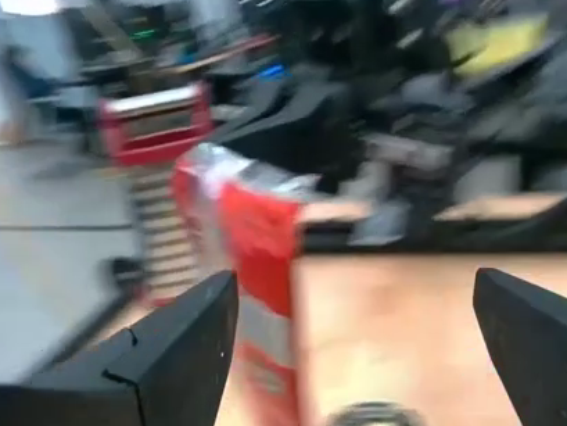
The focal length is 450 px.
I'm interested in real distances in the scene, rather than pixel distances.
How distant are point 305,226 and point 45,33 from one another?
464.1 centimetres

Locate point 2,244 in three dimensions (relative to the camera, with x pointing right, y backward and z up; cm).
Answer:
(-206.1, -341.8, -23.3)

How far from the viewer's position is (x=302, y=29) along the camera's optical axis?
25.4 centimetres

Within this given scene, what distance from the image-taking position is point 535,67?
100.7 centimetres

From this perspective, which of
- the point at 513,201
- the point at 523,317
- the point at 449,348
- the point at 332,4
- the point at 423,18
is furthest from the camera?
the point at 513,201

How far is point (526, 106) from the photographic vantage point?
0.793 metres

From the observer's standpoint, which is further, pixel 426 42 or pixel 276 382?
pixel 426 42

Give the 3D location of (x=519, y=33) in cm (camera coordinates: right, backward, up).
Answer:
(53.9, -98.3, 41.0)

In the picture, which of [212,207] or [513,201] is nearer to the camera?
[212,207]

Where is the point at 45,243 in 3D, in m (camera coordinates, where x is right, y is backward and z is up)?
(-1.688, -3.294, -0.215)

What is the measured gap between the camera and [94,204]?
3855 mm

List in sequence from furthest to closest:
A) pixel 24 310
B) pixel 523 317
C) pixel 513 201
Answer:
pixel 24 310, pixel 513 201, pixel 523 317

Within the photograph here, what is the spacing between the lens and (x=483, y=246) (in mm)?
548

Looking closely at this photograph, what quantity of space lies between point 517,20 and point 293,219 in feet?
3.594

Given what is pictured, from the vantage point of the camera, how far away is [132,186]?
1.676ft

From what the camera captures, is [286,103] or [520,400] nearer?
[520,400]

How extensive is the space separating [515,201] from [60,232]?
344.5 centimetres

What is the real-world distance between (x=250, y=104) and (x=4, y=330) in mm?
2561

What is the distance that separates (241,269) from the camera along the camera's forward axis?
0.582ft

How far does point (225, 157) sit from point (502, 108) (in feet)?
2.653

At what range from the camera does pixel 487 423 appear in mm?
339

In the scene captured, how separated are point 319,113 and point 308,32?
6.2cm

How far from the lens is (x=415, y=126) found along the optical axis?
0.226 m
